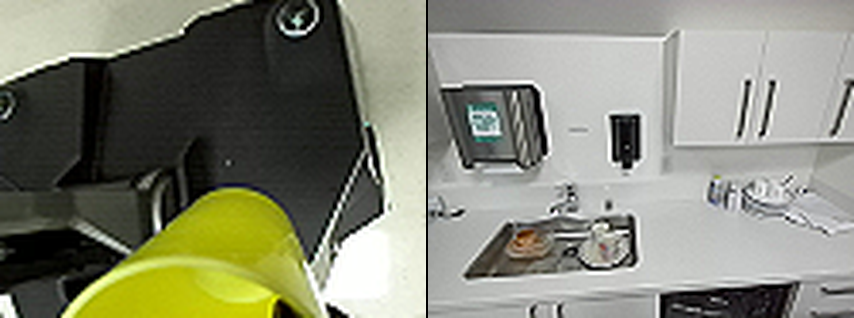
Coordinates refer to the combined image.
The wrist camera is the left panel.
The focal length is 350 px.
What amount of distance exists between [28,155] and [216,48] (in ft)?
1.20

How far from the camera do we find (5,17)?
3.651 feet

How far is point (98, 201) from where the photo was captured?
34.5 cm

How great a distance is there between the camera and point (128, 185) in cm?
41.6

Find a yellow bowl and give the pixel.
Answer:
[209, 269]

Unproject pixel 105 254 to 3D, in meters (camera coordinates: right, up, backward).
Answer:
(-0.106, -0.096, -0.357)

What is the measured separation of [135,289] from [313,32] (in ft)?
1.35

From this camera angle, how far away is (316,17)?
17.47 inches

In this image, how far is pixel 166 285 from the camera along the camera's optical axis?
14.2 centimetres

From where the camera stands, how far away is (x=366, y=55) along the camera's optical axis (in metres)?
0.68

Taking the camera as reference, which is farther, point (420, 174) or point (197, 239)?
point (420, 174)

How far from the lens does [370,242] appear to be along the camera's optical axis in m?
0.64

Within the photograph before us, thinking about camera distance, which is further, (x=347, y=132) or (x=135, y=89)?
(x=135, y=89)

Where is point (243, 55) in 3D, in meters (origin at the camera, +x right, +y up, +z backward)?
(0.043, 0.144, -0.481)

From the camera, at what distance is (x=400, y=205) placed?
62.5 cm

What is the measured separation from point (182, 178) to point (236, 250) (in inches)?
13.00

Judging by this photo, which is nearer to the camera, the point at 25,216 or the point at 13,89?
the point at 25,216

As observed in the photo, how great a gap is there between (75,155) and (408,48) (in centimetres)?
63.8
